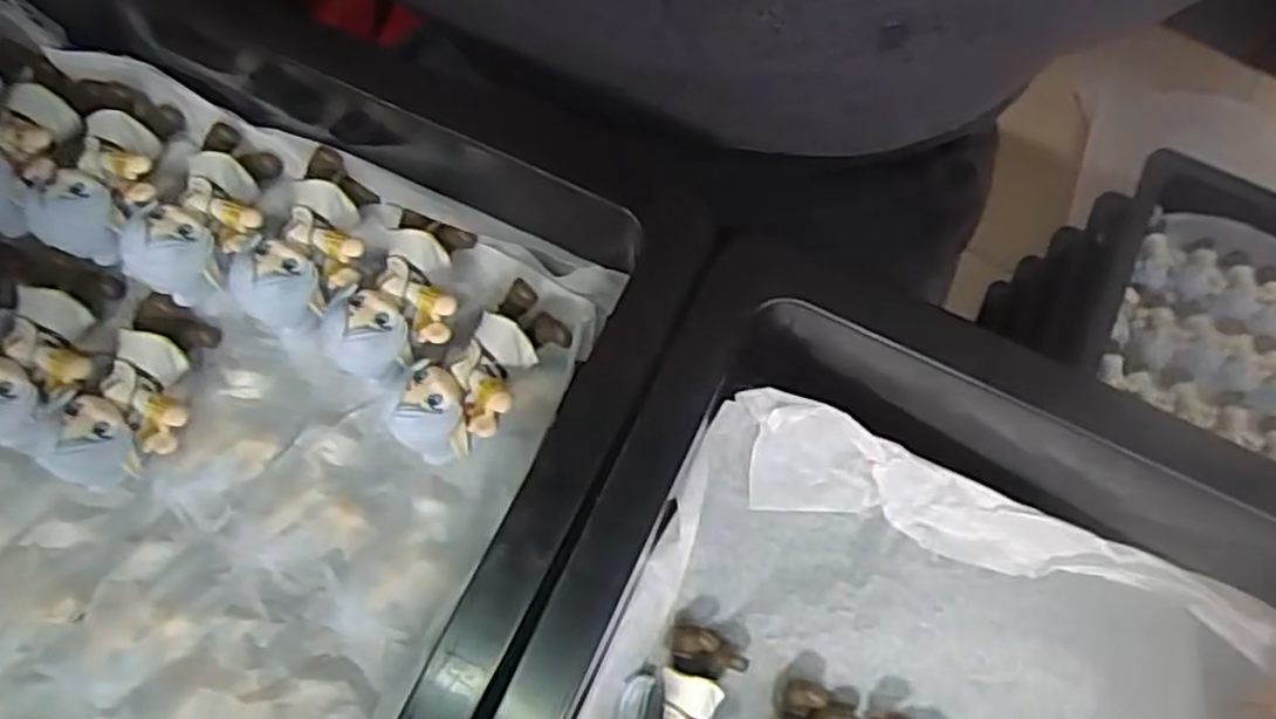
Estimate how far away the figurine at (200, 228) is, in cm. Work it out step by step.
Endpoints: (237, 130), (153, 291)
Real size ≈ 6.2 cm
Size in the image = √((237 - 153)² + (291 - 130)²) = 182 px
Focal length ≈ 840 px
Depth = focal length × real size / size in the image = 840 × 6.2 / 182 = 28.6 cm
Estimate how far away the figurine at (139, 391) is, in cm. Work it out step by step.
Endpoints: (192, 311), (77, 485)
Real size ≈ 6.7 cm
Size in the image = √((192 - 77)² + (485 - 311)²) = 209 px
Depth = focal length × real size / size in the image = 840 × 6.7 / 209 = 26.9 cm
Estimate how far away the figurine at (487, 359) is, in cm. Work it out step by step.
Endpoints: (401, 444), (549, 313)
Real size ≈ 6.3 cm
Size in the image = √((549 - 401)² + (444 - 313)²) = 198 px
Depth = focal length × real size / size in the image = 840 × 6.3 / 198 = 26.7 cm
